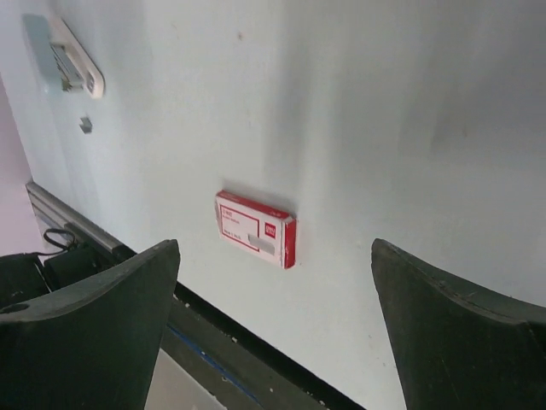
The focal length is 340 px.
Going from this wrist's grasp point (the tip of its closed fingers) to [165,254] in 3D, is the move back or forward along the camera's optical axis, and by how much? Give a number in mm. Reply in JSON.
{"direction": "back", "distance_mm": 18}

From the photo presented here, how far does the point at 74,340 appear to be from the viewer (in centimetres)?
7.3

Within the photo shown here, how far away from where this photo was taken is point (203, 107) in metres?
0.253

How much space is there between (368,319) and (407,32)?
0.163m

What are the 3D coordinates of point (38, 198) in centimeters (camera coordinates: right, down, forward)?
(-45.9, -1.6, 63.6)

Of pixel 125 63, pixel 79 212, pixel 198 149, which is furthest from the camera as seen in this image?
pixel 79 212

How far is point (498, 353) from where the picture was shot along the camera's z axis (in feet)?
0.211

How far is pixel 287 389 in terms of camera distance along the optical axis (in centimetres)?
29.2

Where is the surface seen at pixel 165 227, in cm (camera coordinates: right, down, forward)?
(-11.8, 2.2, 35.4)

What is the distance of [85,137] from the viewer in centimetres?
42.0

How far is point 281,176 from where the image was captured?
223mm

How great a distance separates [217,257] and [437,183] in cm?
20.5

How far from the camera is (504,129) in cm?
13.4

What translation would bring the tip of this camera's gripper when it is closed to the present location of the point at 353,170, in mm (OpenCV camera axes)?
(44, -37, 36)

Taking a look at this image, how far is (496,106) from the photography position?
133 millimetres

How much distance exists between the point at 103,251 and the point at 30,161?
0.323 m

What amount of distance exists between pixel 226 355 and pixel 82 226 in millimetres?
325

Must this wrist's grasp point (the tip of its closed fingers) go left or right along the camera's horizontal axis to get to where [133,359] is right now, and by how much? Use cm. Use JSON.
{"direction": "left", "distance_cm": 4.4}

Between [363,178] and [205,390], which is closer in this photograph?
[363,178]

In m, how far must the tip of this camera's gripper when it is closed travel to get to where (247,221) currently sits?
0.096

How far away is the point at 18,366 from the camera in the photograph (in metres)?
0.058

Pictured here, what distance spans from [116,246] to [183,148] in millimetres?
245

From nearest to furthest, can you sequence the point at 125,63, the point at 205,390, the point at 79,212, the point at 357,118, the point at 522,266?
1. the point at 522,266
2. the point at 357,118
3. the point at 125,63
4. the point at 205,390
5. the point at 79,212

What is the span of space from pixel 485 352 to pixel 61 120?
53.8 cm

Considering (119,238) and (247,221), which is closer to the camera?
(247,221)

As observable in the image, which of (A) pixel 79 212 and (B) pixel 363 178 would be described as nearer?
(B) pixel 363 178

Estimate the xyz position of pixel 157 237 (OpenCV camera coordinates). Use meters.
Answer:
(-0.134, 0.035, 0.374)
